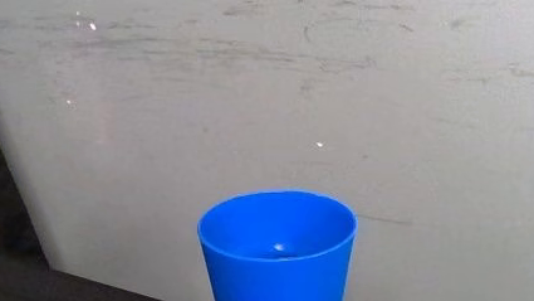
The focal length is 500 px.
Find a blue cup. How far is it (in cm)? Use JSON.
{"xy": [277, 246], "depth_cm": 23.1}
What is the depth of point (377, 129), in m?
0.544
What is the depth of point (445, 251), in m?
0.574
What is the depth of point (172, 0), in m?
0.598
